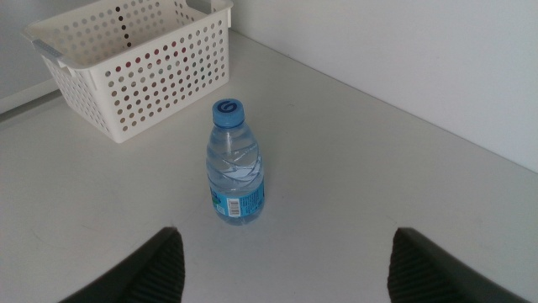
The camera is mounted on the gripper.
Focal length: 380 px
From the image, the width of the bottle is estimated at 0.06 meters.
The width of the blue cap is 0.03 meters.
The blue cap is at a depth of 0.38 meters.
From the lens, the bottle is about 0.41 meters away.
